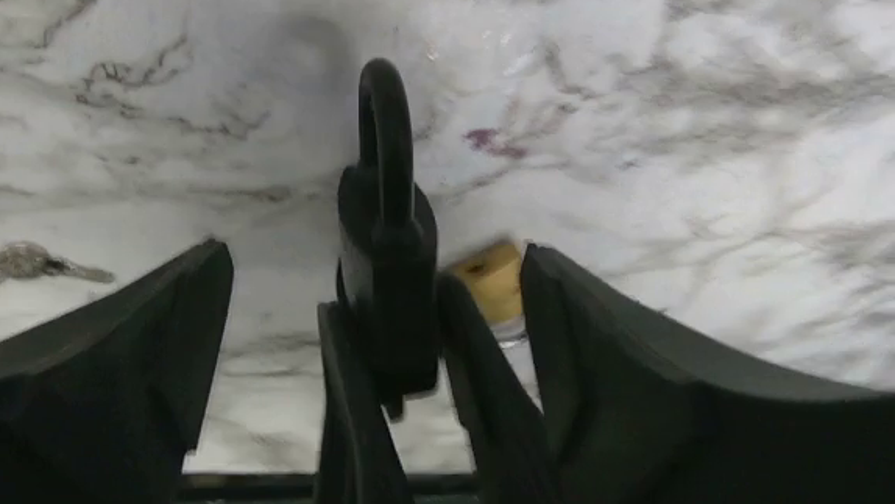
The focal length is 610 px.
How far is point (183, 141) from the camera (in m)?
0.183
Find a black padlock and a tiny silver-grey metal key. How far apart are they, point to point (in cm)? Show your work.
Black padlock: at (387, 270), depth: about 15.4 cm
Tiny silver-grey metal key: at (24, 259), depth: about 19.6 cm
Offset across the image: about 11.8 cm
Depth offset = 19.6 - 15.4 = 4.2 cm
Distance = sqrt(offset across the image^2 + depth offset^2) = sqrt(11.8^2 + 4.2^2) = 12.5 cm
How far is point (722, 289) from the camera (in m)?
0.293
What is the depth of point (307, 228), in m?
0.213
